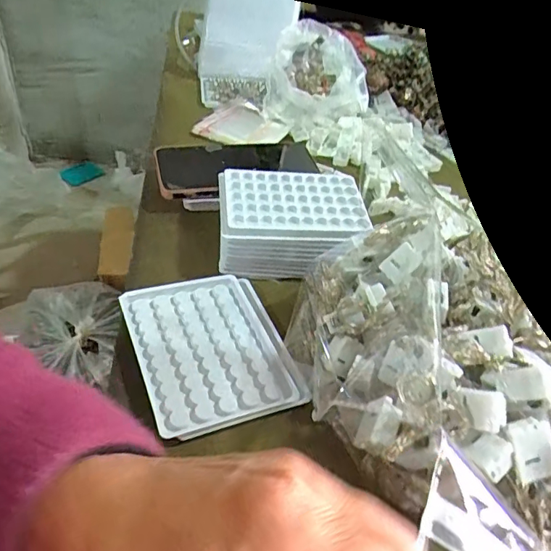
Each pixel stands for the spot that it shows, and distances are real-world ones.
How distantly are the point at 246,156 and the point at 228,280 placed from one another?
198 millimetres

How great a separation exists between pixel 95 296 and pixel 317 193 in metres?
0.866

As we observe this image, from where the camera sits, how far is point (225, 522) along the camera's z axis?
15.1 cm

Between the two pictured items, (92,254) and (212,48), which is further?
(92,254)

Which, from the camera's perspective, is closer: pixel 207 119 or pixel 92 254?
pixel 207 119

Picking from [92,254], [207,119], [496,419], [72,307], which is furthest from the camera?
[92,254]

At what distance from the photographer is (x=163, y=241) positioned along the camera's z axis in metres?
0.497

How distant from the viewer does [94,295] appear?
1.187 m

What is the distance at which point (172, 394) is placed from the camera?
13.35 inches

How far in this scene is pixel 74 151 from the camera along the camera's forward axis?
200.1 cm

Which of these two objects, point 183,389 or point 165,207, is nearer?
point 183,389

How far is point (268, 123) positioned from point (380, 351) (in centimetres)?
41.6

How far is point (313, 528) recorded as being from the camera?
0.151 m

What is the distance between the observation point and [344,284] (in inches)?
14.52

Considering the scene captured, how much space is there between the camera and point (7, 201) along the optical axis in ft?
5.557

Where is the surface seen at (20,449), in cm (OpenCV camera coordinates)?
(-9.3, 6.3, 18.4)

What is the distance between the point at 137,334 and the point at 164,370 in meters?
0.040

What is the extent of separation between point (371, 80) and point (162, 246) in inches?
15.56

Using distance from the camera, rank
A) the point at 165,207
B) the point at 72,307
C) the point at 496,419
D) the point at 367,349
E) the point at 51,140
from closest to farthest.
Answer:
the point at 496,419 → the point at 367,349 → the point at 165,207 → the point at 72,307 → the point at 51,140

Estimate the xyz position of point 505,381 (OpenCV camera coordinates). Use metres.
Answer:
(0.120, 0.055, 0.264)

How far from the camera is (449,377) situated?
0.875 feet

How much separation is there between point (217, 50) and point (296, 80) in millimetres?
119

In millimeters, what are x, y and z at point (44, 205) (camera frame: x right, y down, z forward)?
(-788, -239, 1730)
